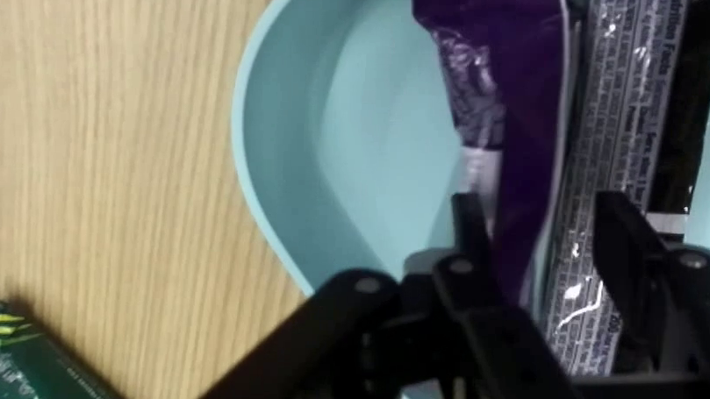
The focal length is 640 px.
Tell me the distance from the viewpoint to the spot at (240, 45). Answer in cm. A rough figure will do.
~22 centimetres

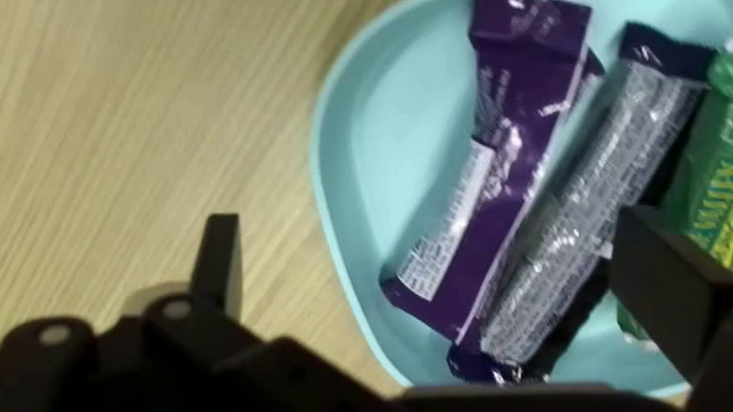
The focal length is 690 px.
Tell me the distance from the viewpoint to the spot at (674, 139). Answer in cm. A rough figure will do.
~26 centimetres

